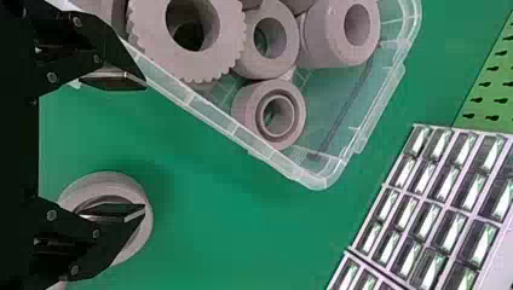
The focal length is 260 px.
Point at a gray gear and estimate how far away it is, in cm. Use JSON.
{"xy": [200, 65], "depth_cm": 24.3}
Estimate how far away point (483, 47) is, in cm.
69.2
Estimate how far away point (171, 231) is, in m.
0.371
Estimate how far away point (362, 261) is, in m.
0.538
